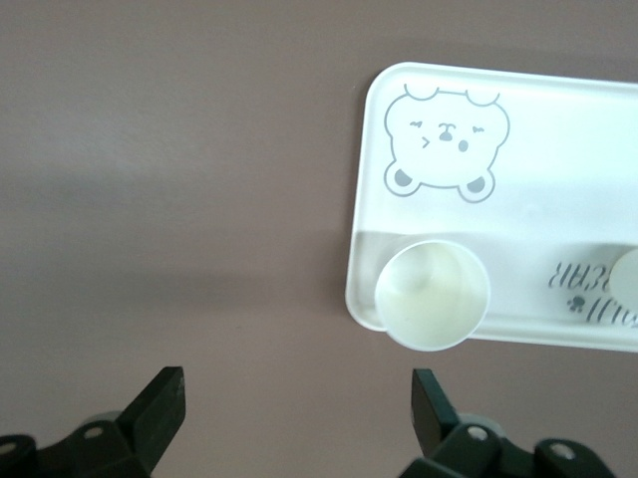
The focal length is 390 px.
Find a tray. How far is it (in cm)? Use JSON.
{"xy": [512, 166], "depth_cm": 31.8}
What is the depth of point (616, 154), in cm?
31.6
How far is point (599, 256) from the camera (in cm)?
33.2
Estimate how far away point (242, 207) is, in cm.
32.8
